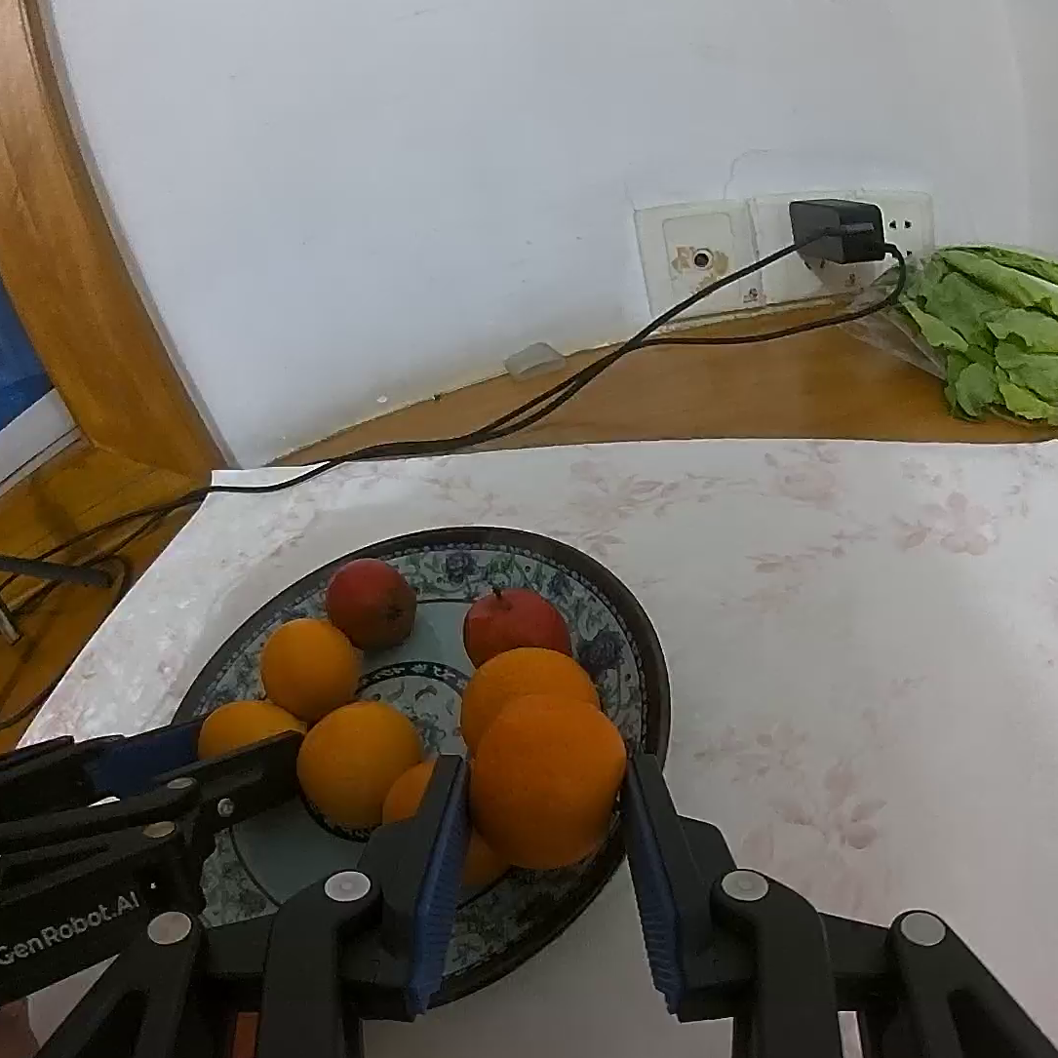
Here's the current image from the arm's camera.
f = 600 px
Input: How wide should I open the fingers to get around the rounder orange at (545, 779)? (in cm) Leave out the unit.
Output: 2.8
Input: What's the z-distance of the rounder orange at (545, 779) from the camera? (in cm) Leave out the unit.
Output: 10.5
